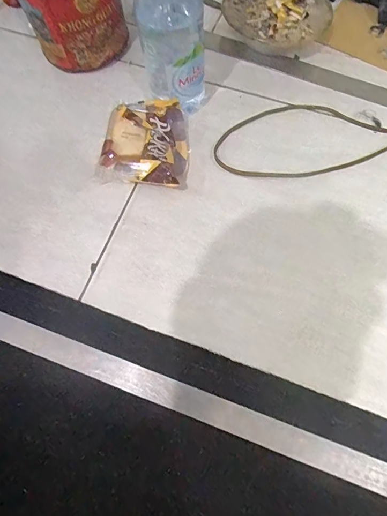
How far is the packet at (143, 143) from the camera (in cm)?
54.2
